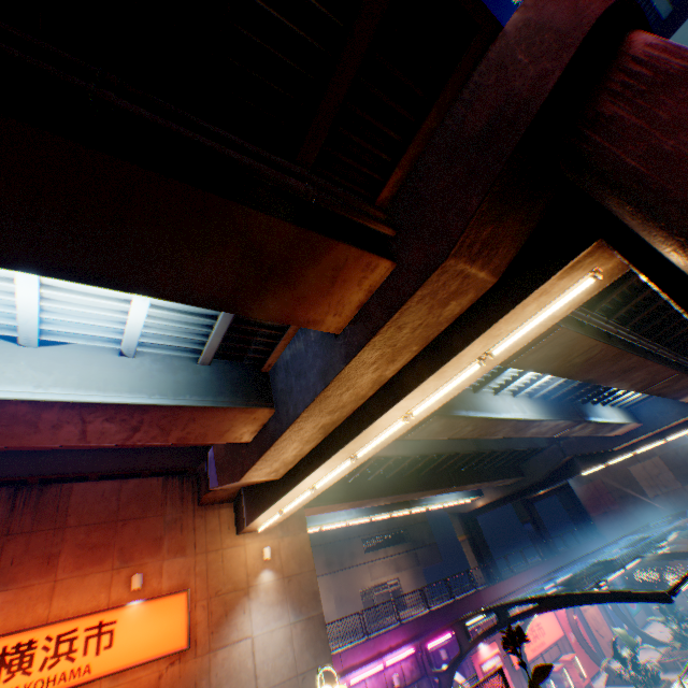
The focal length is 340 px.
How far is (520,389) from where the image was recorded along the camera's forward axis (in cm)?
1791

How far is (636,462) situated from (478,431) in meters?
31.0

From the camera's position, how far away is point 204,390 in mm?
8750

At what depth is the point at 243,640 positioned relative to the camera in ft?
39.9

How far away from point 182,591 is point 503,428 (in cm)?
1562

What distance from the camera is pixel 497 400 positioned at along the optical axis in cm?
1694

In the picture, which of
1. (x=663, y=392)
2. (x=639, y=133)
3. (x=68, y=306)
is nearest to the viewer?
(x=639, y=133)

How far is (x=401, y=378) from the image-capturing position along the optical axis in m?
7.80

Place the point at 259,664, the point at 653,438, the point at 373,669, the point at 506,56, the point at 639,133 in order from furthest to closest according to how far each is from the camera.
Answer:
the point at 653,438
the point at 373,669
the point at 259,664
the point at 506,56
the point at 639,133

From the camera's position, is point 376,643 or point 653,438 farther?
point 653,438

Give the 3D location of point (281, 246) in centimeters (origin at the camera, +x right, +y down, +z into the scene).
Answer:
(-99, -153, 541)

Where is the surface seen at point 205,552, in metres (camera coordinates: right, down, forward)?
(-5.29, 7.96, 13.17)

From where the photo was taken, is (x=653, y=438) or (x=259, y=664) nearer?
(x=259, y=664)

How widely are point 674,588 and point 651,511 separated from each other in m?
30.5

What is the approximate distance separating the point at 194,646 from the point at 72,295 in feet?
39.0

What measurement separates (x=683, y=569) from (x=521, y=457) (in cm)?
1619

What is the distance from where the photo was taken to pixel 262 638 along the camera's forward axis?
12484 millimetres

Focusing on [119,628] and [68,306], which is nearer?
[68,306]

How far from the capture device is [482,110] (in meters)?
5.22

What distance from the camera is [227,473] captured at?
1187cm

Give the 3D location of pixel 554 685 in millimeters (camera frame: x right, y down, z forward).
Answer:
(13011, 21130, 21297)

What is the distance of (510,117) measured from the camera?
15.8 ft

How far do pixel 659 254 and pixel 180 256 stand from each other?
650 centimetres
